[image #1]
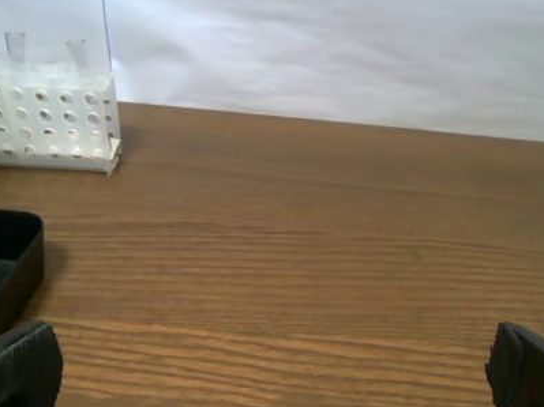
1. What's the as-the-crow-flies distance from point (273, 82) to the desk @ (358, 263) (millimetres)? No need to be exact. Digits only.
315
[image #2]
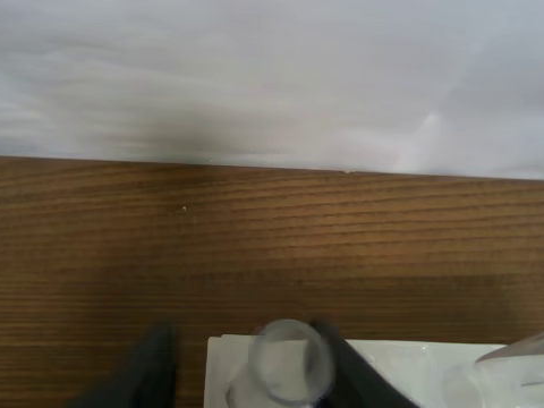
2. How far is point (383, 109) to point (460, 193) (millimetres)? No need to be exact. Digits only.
102
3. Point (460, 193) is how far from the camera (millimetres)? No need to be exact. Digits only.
279
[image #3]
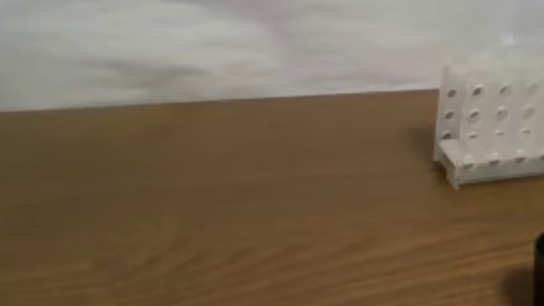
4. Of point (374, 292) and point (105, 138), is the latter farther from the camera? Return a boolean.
True
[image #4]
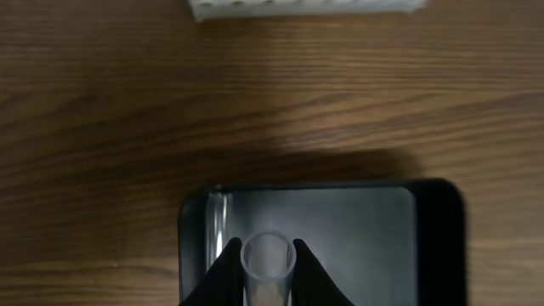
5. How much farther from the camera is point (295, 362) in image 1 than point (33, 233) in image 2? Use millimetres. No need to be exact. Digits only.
75
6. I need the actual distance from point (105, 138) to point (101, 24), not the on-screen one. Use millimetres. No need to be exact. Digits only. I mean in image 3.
113
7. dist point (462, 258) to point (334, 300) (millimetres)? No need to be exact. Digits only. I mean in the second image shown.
93
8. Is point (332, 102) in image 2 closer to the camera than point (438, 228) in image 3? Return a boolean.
True
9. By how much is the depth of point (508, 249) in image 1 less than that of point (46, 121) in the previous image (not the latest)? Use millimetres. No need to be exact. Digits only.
190
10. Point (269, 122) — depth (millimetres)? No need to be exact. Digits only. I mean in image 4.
215
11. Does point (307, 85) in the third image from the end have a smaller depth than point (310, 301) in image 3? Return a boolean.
True
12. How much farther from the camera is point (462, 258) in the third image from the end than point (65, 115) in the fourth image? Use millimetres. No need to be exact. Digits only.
45
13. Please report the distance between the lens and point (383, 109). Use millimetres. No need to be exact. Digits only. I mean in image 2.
223
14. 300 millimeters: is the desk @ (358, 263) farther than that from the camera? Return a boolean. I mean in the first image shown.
True
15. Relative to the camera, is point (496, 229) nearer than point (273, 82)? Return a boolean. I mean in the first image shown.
True
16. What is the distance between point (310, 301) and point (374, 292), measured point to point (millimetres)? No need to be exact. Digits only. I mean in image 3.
41
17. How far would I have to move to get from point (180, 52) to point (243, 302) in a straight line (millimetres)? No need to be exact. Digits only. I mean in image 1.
378
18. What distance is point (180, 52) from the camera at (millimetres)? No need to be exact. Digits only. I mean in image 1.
579
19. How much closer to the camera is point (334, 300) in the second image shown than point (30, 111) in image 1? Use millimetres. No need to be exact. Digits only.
210
